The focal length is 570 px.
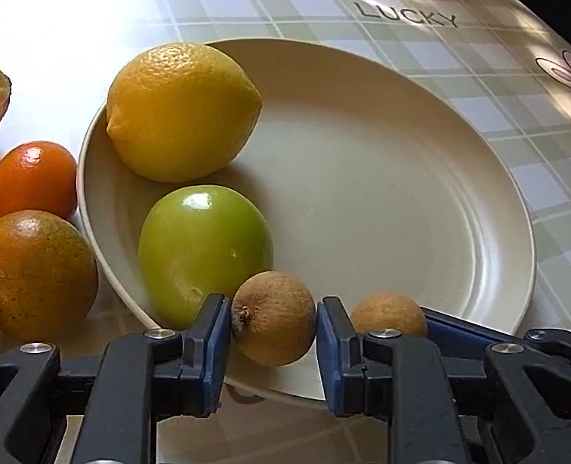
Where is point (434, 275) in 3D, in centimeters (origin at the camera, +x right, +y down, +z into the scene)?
(6.4, 1.9, 23.6)

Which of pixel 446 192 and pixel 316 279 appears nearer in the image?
pixel 316 279

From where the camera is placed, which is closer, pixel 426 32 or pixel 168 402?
pixel 168 402

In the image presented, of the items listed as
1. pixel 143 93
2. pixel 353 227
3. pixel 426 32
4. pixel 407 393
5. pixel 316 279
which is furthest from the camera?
pixel 426 32

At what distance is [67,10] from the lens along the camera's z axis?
30.1cm

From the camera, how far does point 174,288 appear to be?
0.173 m

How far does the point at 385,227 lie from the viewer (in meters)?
0.248

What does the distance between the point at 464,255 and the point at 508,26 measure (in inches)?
11.18

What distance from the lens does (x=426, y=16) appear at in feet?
1.310

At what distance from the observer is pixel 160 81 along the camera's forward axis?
0.645 ft

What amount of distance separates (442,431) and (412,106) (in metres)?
0.231

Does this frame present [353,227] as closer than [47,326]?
No

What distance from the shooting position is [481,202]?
0.846ft

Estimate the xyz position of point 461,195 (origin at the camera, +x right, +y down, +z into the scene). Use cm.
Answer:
(8.5, -1.7, 26.4)

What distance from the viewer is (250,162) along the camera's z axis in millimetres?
251

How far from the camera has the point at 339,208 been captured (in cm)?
24.9

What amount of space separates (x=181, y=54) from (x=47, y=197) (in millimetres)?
73

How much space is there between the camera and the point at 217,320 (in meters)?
0.124

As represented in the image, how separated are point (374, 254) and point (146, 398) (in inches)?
6.52

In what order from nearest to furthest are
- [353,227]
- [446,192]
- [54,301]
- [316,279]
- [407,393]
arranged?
[407,393] < [54,301] < [316,279] < [353,227] < [446,192]

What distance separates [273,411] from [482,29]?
354mm

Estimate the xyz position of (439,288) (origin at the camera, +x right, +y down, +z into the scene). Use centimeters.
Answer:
(6.5, 2.4, 23.2)

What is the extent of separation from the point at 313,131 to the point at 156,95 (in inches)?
3.92
